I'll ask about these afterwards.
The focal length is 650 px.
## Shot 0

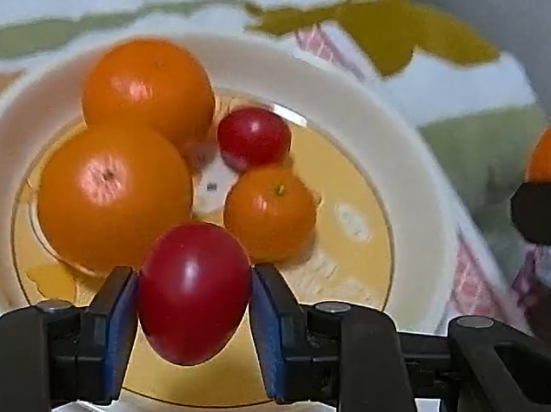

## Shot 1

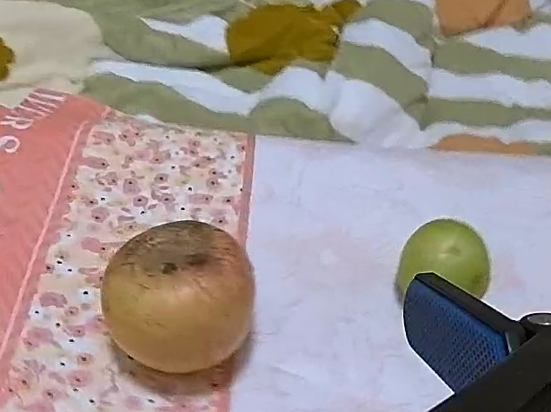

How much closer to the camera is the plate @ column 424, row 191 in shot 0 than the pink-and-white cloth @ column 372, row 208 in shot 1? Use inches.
4.8 inches
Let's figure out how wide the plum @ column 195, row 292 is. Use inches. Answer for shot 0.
1.0 inches
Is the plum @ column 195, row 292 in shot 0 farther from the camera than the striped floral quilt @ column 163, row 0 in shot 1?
no
